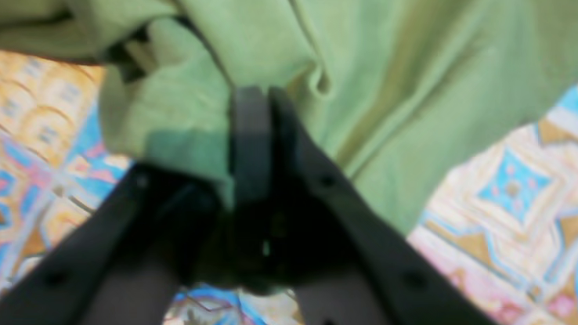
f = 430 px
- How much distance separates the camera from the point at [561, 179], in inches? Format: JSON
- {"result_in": 9.4}
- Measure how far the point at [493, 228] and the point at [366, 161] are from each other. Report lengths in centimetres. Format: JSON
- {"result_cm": 9.2}
